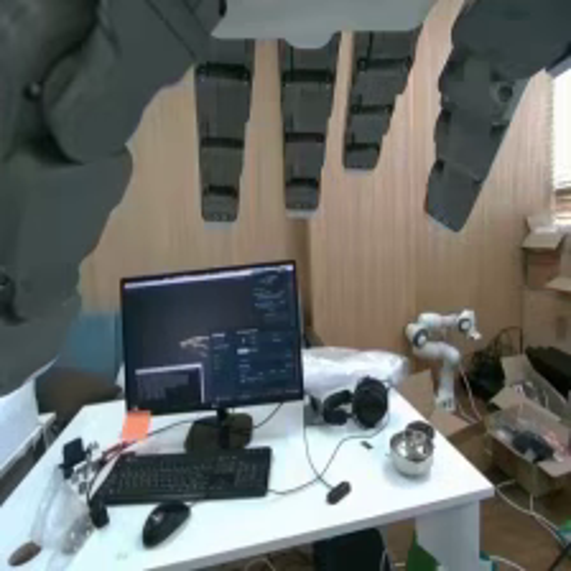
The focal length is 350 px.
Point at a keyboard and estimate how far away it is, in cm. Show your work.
Pixel: (187, 475)
Edges: (102, 481), (270, 471)
Span in pixels = √((270 − 102)² + (481 − 471)²) = 168 px
Physical span ≈ 44.1 cm
Depth = focal length × physical span / span in pixels = 350 × 44.1 / 168 = 91.9 cm
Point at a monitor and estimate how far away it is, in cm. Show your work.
Pixel: (212, 342)
Edges: (123, 346), (298, 331)
Span in pixels = √((298 − 123)² + (346 − 331)²) = 176 px
Physical span ≈ 53.2 cm
Depth = focal length × physical span / span in pixels = 350 × 53.2 / 176 = 105.8 cm
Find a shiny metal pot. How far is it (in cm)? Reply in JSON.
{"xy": [411, 449], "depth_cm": 87.7}
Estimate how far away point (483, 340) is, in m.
2.989
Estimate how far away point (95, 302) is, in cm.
258.0
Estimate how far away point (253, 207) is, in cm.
272.8
